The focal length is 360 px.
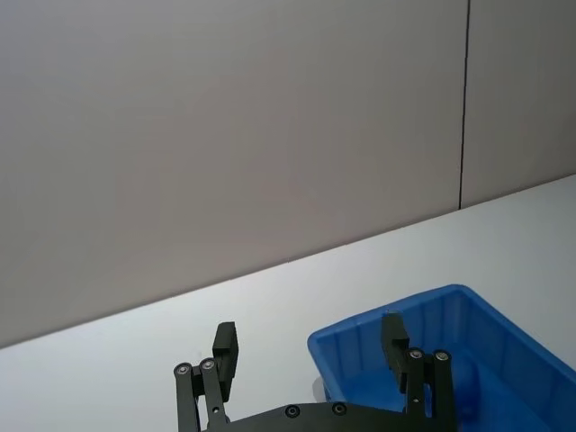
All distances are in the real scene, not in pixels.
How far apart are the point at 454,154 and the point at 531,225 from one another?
0.167 m

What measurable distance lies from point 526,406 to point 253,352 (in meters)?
0.271

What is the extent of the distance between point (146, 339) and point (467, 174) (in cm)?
59.3

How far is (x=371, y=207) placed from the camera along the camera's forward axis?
1.990ft

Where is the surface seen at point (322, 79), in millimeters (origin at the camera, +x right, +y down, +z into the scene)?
(47, -186, 502)

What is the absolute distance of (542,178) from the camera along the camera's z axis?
70.0 cm

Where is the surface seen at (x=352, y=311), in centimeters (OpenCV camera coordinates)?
(8.0, 13.0, 45.5)

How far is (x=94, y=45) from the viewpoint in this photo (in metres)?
0.407

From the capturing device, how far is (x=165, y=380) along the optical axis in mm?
396

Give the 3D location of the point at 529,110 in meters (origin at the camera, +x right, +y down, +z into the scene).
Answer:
(0.428, -0.179, 0.626)

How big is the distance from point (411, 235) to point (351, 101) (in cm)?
24.4

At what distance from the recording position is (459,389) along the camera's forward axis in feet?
1.040

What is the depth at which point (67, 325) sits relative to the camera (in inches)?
20.04

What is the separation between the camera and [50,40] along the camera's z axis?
39.1 centimetres

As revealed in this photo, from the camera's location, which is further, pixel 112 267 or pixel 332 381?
pixel 112 267

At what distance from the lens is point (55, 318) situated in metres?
0.499

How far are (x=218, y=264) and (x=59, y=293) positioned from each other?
22.1cm

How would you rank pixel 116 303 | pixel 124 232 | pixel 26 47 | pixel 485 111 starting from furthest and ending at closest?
pixel 485 111 > pixel 116 303 > pixel 124 232 > pixel 26 47

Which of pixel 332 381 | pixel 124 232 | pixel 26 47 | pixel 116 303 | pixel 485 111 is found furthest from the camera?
pixel 485 111

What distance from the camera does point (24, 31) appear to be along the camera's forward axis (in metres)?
0.381

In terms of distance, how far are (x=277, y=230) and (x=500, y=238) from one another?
1.147ft

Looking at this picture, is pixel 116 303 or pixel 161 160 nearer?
pixel 161 160

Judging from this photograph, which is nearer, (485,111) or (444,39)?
(444,39)
